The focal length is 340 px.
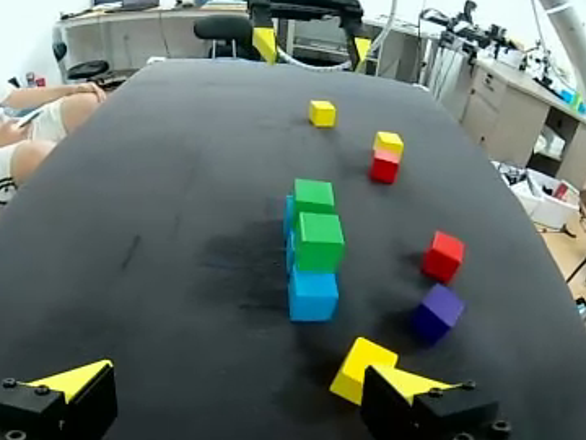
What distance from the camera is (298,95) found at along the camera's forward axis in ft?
1.975

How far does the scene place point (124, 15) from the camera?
6.511 ft

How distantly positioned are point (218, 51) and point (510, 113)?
1712 mm

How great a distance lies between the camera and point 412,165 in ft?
1.519

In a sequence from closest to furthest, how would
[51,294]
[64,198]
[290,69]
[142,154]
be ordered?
[51,294] → [64,198] → [142,154] → [290,69]

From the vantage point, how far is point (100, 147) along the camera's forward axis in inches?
15.66

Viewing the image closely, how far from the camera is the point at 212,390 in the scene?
0.646 feet

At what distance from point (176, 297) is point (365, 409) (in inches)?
7.37

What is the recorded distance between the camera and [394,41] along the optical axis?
2565 mm

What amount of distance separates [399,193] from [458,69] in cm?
220.9

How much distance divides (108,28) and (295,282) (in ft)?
10.597

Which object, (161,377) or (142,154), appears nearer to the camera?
(161,377)

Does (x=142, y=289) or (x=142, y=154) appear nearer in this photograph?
(x=142, y=289)

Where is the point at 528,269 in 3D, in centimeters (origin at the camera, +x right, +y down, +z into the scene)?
(28.3, 5.2, 33.5)

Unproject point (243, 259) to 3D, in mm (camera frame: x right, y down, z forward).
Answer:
(-42, 34, 287)

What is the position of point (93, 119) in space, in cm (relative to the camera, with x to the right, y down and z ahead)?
(-31.0, -16.7, 46.4)

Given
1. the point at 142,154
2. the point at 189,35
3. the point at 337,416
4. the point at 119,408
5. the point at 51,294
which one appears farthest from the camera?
the point at 189,35

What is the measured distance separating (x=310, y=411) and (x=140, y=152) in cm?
35.6

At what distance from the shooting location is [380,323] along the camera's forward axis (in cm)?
25.7

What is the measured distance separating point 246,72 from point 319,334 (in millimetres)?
607

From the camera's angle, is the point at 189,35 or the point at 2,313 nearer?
the point at 2,313

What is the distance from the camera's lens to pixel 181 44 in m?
2.543

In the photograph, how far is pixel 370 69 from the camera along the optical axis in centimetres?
268.5
